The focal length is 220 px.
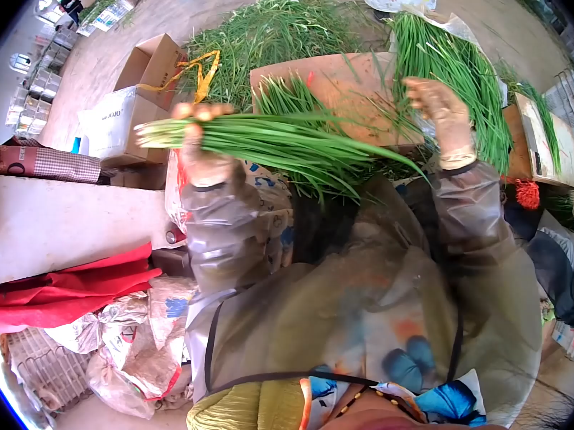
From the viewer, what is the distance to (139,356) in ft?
2.692

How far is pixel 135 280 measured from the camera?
0.715 meters

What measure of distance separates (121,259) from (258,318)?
0.706m

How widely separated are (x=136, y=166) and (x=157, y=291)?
676 mm

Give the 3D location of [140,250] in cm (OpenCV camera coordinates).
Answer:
(-60.0, 14.2, 74.5)

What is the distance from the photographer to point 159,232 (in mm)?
866

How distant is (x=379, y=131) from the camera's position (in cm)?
57.9

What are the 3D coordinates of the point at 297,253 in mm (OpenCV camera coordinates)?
(23, 84, 479)

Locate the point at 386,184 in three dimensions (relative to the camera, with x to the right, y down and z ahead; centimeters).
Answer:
(31.9, -9.8, 64.9)

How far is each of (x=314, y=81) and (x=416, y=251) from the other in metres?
0.597

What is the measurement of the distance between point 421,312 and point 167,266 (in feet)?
3.784

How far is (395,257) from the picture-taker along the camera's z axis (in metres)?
0.376

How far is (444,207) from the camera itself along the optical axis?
0.892 feet

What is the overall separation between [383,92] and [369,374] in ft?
2.334

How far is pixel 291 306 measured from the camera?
25.1cm

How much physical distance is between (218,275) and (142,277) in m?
0.679

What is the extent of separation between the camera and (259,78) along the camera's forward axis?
2.079ft

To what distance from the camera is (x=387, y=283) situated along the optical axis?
11.22 inches
